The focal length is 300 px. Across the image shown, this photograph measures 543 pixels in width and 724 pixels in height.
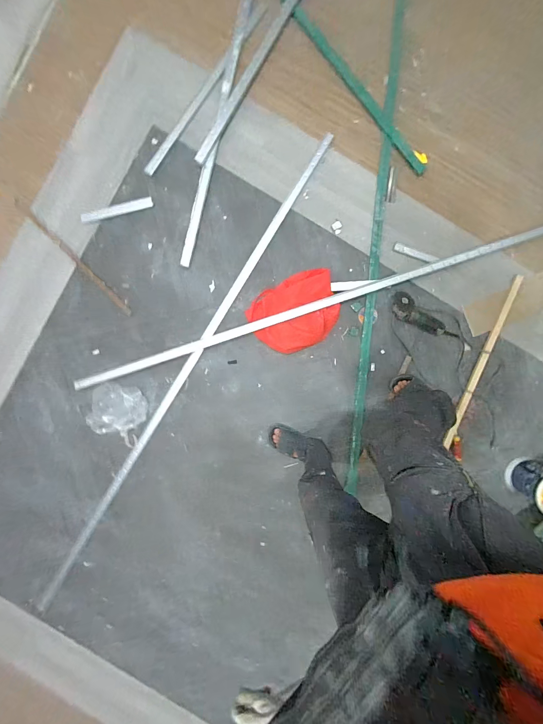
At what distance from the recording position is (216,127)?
1339mm

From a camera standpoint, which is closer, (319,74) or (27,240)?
(319,74)

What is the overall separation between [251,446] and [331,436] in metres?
0.392

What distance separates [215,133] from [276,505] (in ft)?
5.733

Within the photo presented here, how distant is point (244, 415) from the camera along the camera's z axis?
57.79 inches

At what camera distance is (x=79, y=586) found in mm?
1581

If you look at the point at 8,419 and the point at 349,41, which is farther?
the point at 8,419

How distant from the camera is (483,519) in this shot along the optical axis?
482 millimetres

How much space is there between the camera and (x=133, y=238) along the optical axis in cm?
139.5

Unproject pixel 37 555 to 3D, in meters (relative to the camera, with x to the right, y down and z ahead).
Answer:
(-1.227, 1.017, 1.579)

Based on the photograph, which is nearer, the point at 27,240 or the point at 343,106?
the point at 343,106

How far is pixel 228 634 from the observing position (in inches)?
60.64

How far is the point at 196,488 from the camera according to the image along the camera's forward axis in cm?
154.1

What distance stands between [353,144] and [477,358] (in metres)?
1.119

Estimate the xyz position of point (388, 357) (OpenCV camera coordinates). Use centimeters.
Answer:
(54.4, -1.9, 139.8)

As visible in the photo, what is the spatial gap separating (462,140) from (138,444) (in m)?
2.106

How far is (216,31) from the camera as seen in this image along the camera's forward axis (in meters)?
1.459

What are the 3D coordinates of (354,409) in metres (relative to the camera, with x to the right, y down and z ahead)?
(0.391, 0.224, 1.409)

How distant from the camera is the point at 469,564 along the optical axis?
1.494ft

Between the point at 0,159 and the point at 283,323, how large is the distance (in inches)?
57.46

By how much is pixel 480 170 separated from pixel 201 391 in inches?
66.39
